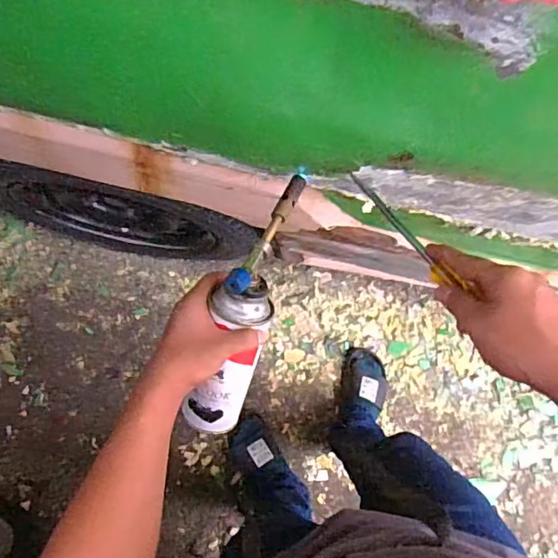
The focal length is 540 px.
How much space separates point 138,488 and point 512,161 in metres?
0.402

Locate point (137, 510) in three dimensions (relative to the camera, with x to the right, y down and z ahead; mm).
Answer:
(-111, 182, 405)

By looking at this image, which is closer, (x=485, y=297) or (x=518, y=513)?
(x=485, y=297)

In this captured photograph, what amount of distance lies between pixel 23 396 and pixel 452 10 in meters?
1.179

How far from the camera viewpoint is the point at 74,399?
3.953ft

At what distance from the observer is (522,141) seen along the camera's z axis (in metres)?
0.427

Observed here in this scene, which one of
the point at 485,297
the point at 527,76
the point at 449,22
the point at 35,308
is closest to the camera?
the point at 449,22

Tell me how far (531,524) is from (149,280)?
1112 mm

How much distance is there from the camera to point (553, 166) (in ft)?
1.489

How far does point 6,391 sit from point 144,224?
0.507 metres

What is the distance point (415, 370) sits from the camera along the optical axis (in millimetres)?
1326

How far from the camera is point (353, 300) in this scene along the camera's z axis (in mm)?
1322

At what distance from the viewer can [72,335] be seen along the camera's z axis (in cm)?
121.5

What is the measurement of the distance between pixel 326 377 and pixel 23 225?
797 millimetres

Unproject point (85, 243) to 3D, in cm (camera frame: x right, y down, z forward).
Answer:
(-45.5, -8.4, 124.6)

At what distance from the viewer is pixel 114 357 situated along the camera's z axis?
49.06 inches

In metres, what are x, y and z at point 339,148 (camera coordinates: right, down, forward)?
(0.052, -0.113, 0.482)

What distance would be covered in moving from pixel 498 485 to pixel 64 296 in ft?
3.778

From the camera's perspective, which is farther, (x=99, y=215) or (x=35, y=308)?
(x=35, y=308)

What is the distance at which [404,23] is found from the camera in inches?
12.60

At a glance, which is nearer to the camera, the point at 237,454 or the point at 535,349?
the point at 535,349

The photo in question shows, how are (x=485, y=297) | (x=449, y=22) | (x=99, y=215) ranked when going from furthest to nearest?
(x=99, y=215) → (x=485, y=297) → (x=449, y=22)

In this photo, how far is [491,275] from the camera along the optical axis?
401mm
